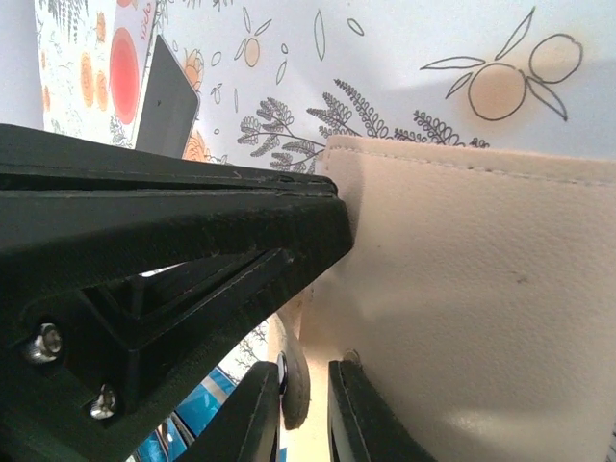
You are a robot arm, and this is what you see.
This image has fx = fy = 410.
less depth (the surface at (545, 388) vs the surface at (358, 356))	surface at (545, 388)
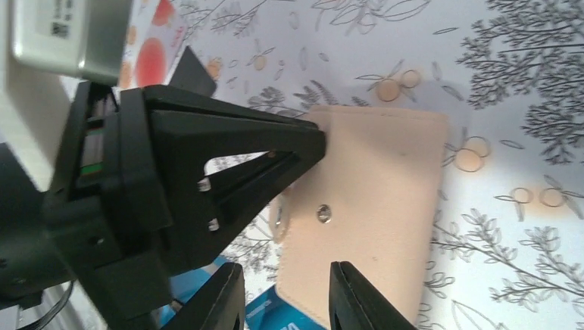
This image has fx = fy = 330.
less depth (the surface at (431, 152) vs the surface at (229, 252))	surface at (431, 152)
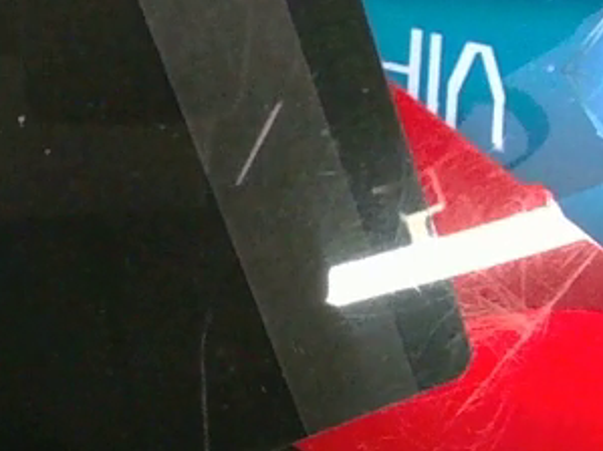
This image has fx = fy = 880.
less depth (the surface at (523, 333) vs the surface at (216, 59))	surface at (216, 59)
